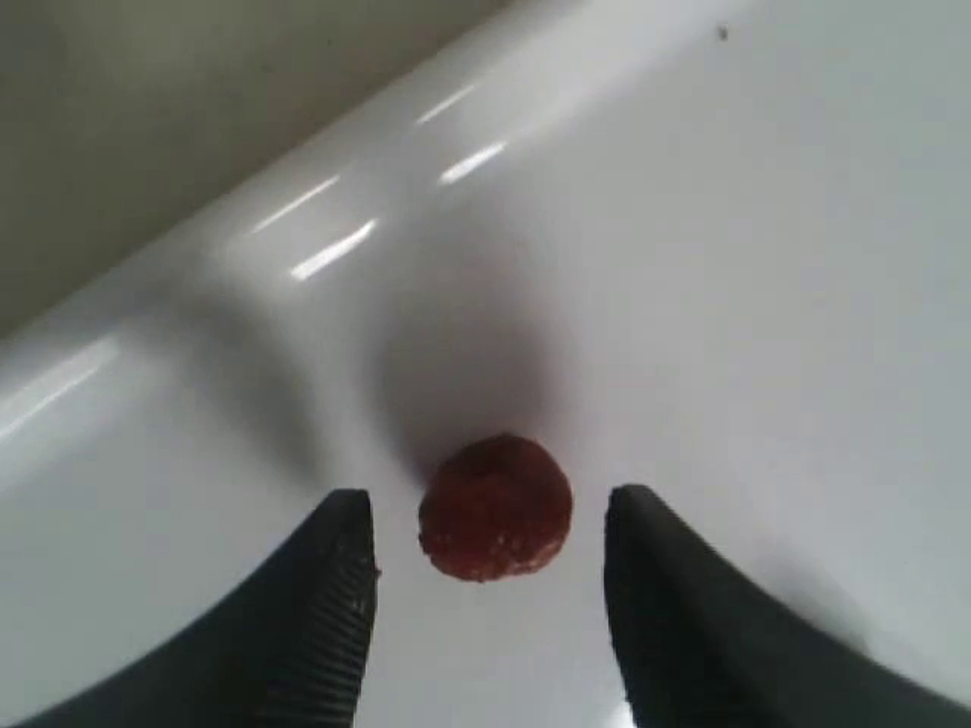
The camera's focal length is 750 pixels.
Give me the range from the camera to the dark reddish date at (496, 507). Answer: Estimated at 0.117 meters.
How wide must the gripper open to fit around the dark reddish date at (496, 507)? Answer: Roughly 0.025 meters.
